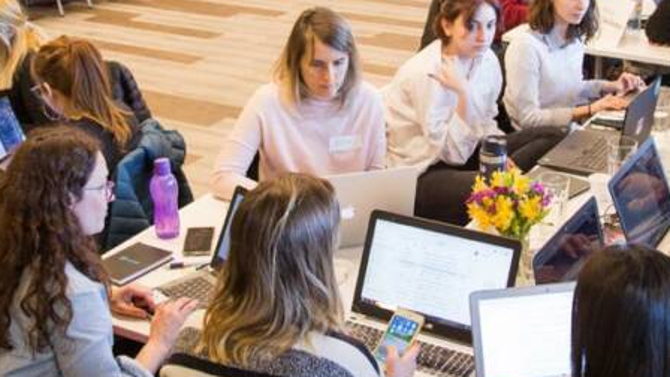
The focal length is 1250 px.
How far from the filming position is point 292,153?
159 inches

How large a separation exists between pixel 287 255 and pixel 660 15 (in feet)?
11.6

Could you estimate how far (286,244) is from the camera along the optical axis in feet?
8.12

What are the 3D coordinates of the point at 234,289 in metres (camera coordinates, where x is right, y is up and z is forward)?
(-0.20, -0.20, 2.50)

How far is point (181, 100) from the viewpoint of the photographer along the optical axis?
24.0 feet

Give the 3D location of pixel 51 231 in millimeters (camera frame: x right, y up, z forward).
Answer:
(-628, -94, 2752)

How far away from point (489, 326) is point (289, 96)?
144 cm

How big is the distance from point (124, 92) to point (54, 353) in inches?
66.0

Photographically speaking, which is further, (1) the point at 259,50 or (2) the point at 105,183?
(1) the point at 259,50

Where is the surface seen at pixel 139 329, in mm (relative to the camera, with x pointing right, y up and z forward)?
(-507, -365, 3248)

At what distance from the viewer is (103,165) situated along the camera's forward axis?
9.54ft

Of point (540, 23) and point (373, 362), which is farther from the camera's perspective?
point (540, 23)

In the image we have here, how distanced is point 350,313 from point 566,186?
0.98 metres

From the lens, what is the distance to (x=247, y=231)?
8.18 ft

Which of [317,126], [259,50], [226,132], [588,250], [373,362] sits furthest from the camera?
[259,50]

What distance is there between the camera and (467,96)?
14.5ft

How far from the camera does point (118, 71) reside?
173 inches

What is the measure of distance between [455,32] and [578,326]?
229 cm

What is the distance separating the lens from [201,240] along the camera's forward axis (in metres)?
3.67

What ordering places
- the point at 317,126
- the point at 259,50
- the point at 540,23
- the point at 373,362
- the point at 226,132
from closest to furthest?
the point at 373,362 < the point at 317,126 < the point at 540,23 < the point at 226,132 < the point at 259,50

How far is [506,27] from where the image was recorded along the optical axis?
5.76 m

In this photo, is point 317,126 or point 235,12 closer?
point 317,126

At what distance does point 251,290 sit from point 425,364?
2.33 feet
